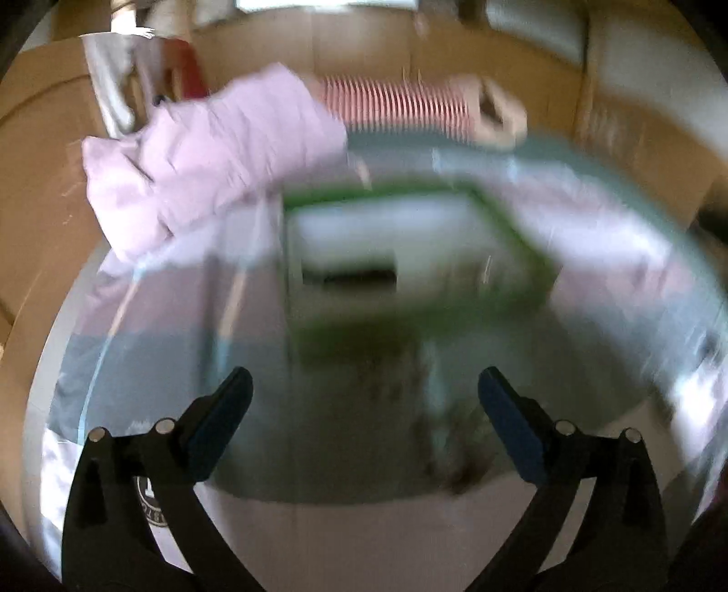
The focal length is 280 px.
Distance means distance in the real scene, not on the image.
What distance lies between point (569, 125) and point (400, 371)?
1.75 metres

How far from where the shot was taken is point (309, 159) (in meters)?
0.51

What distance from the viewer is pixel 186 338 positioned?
257 mm

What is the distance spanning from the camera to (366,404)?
22.3 centimetres

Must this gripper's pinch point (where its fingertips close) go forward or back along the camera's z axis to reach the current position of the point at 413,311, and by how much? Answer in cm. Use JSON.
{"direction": "forward", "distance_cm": 8.7}

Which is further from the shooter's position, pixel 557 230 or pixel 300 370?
pixel 557 230

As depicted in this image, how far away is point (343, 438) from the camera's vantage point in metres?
0.20

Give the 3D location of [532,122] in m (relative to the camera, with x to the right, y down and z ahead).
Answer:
(0.873, -0.865, 1.071)

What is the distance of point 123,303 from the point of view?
0.935 feet

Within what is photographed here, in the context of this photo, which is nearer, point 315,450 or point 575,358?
point 315,450

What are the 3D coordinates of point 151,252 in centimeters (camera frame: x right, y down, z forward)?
(-33.8, -5.7, 34.8)

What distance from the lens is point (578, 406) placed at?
20.5cm

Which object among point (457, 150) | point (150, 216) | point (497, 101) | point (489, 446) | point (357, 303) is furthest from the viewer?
point (497, 101)

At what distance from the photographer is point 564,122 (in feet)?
3.49

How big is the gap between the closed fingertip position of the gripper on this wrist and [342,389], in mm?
116

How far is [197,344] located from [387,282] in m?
0.22

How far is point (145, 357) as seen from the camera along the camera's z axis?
0.23m

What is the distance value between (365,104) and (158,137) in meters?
0.64

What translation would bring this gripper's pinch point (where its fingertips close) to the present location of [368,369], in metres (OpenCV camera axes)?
(0.004, 0.038, 0.116)

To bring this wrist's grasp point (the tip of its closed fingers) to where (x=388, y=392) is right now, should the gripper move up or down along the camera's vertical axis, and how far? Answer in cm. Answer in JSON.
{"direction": "down", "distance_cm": 5.5}

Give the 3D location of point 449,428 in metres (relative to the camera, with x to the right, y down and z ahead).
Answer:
(0.071, 0.117, 0.206)

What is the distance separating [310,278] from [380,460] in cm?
20.8

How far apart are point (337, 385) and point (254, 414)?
0.258ft

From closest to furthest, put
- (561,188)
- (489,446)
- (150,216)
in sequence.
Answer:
(489,446), (150,216), (561,188)

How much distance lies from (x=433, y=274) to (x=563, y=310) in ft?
0.59

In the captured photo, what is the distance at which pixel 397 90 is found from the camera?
76.4cm
